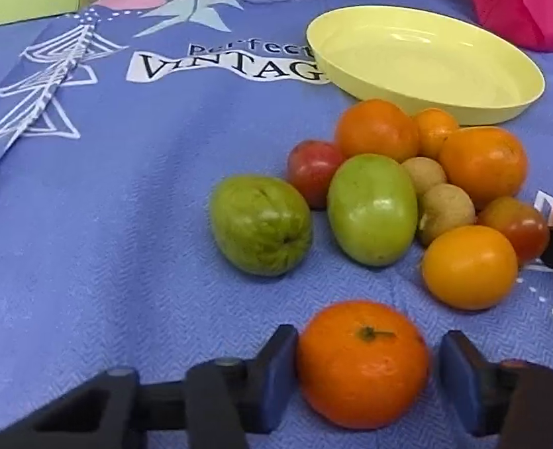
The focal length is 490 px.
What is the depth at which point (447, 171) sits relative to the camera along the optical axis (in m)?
0.22

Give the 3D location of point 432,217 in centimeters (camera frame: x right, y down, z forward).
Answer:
(6.4, -0.3, 19.5)

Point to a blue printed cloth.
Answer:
[22, 196]

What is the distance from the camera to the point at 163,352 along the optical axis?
0.17 m

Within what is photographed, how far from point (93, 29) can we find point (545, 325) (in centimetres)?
42.4

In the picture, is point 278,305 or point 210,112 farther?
point 210,112

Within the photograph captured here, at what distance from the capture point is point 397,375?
4.88 inches

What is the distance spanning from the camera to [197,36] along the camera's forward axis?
38.4 cm

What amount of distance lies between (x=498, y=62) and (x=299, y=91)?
0.601ft

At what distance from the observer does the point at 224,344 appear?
0.566 feet

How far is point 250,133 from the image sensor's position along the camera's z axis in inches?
10.83

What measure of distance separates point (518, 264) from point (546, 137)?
0.541 feet

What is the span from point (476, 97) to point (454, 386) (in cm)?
26.6

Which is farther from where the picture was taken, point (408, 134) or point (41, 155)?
point (41, 155)

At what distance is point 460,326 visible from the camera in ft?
0.55

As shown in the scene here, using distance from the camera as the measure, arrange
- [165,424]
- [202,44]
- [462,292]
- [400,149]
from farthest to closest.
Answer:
[202,44] > [400,149] > [462,292] > [165,424]

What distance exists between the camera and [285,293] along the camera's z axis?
0.623 ft

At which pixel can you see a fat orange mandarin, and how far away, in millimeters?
[363,363], 125 millimeters

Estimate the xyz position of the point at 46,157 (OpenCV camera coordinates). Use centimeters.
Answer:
(-13.1, -3.6, 25.4)
